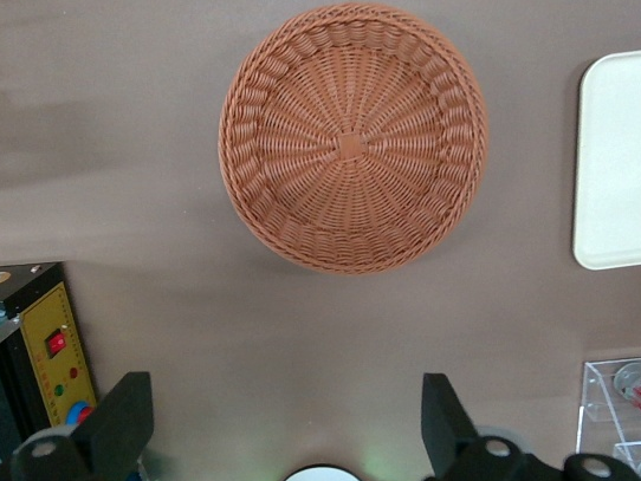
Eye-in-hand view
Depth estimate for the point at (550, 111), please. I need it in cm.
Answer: 53.9 centimetres or so.
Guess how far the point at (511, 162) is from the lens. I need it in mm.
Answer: Depth: 558 millimetres.
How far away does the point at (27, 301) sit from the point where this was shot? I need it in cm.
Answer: Roughly 52.1 centimetres from the viewpoint.
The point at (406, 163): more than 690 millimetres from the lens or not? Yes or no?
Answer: No.
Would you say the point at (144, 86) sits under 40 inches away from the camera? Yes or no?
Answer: Yes.
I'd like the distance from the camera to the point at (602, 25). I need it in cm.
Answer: It's about 51.0 centimetres away.
